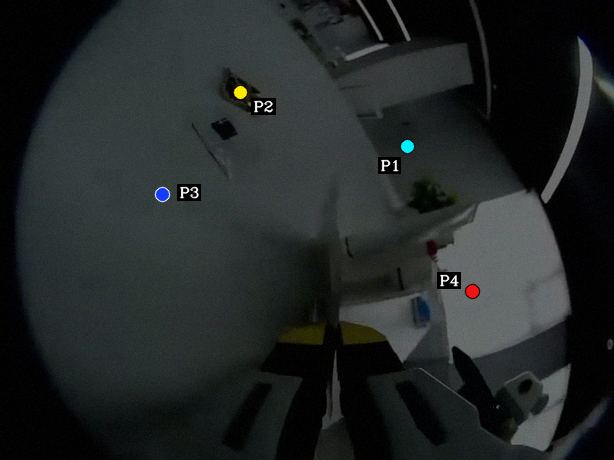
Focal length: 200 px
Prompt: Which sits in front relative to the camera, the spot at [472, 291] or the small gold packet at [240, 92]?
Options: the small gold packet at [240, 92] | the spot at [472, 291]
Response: the small gold packet at [240, 92]

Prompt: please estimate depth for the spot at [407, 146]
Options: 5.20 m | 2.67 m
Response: 2.67 m

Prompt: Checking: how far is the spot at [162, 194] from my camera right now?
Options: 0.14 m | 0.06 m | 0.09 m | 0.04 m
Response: 0.09 m

